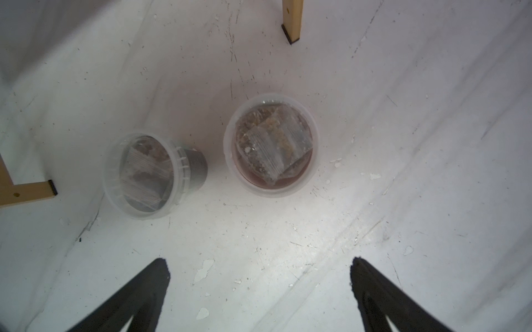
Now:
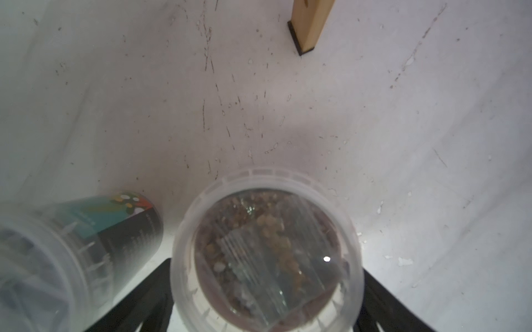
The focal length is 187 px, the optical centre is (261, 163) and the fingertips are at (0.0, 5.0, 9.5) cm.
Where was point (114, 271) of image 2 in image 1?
[189, 169]
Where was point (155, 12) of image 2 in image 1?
[199, 29]
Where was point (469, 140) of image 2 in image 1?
[410, 86]
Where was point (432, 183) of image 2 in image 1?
[388, 118]
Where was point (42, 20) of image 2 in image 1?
[132, 43]
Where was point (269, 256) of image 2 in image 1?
[273, 139]
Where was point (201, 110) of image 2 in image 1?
[230, 86]
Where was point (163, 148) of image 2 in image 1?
[206, 113]
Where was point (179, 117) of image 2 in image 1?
[216, 92]
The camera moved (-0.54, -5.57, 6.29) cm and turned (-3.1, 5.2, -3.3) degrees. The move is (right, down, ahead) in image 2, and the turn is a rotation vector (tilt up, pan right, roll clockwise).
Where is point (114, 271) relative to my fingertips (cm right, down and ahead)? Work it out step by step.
Match in image 1: (189, 169)
Lens distortion: small
Without the rotation = (189, 169) rotated by (3.1, -5.2, 3.3) degrees = (169, 154)
Shift in y = 154 - 271 = -117 px
Pixels from centre = 154 - 163 = -9 px
Depth = (focal length * move down - pixels from centre * move ahead) / shift = (187 * (-5.57) - (-9) * 6.29) / (-117) = (-1041.59 - (-56.61)) / (-117) = -984.98 / (-117) = 8.4 cm
Right of the camera ≈ -6.6 cm
Down from the camera ≈ 4.6 cm
From the fingertips = (right, down, depth) - fingertips = (-6.6, 4.6, 8.4) - (0.0, 5.0, 9.5) = (-6.6, -0.4, -1.1) cm
Between the fingers? no
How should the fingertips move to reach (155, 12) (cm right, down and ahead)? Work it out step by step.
Match in image 1: (199, 29)
Lens distortion: small
Without the rotation = (199, 29) rotated by (3.1, -5.2, 3.3) degrees = (185, 4)
Shift in x = 185 - 155 = 30 px
Pixels from centre = 185 - 261 = -76 px
Depth = (focal length * move right - pixels from centre * move ahead) / shift = (187 * (-0.54) - (-76) * 6.29) / 30 = (-100.98 - (-478.04)) / 30 = 377.06 / 30 = 12.6 cm
Right of the camera ≈ -7.2 cm
Down from the camera ≈ -9.6 cm
From the fingertips = (right, down, depth) - fingertips = (-7.2, -9.6, 12.6) - (0.0, 5.0, 9.5) = (-7.2, -14.6, 3.1) cm
Between the fingers? no
